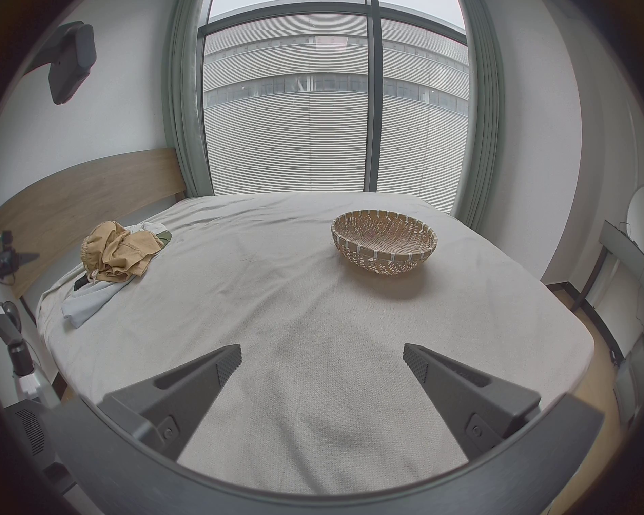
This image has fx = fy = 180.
1. What depth would a depth sensor at the camera report for point <252, 293>? Roughly is fine.
about 344 mm
2. Okay, point <328, 143> versus point <235, 335>: which one's closer to the camera?
point <235, 335>
3. How far off is point <274, 135> from whoever took this picture? Roughly is fine.
about 1211 mm
